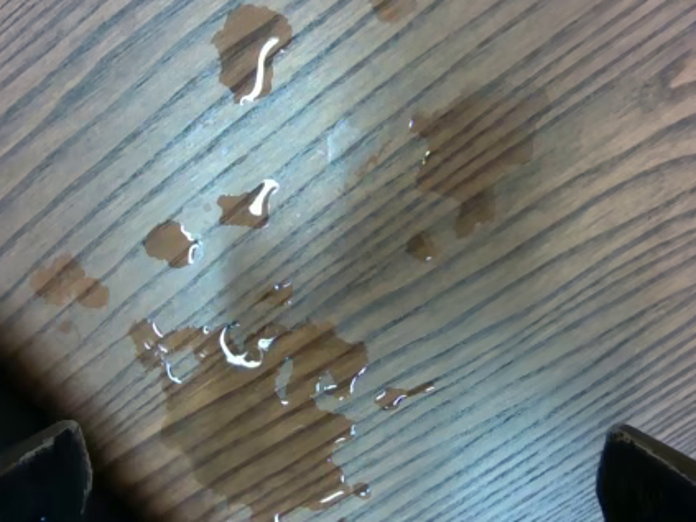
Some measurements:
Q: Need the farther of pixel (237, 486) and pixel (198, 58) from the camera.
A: Pixel (237, 486).
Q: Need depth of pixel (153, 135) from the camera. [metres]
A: Roughly 0.175 m.
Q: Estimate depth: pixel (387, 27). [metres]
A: Roughly 0.169 m.
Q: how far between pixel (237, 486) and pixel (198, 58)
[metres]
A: Roughly 0.152 m.
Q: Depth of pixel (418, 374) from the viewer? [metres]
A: Roughly 0.191 m.
